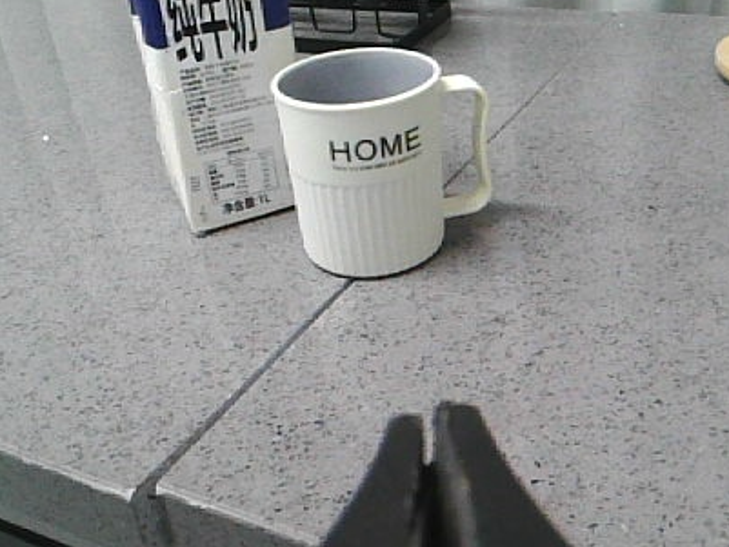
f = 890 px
Query: From the camera's viewpoint, is point (615, 402) closer in than point (273, 0)? Reply YES or NO.
Result: YES
Query: Which is closest to the camera between point (215, 173) and point (519, 440)?
Result: point (519, 440)
Query: How far off is point (629, 111) from point (162, 129)? Don't use digits.
Result: thirty-one centimetres
Query: Work out how far point (162, 129) is from the camera's viewpoint. Don't use digits.
Result: fifty centimetres
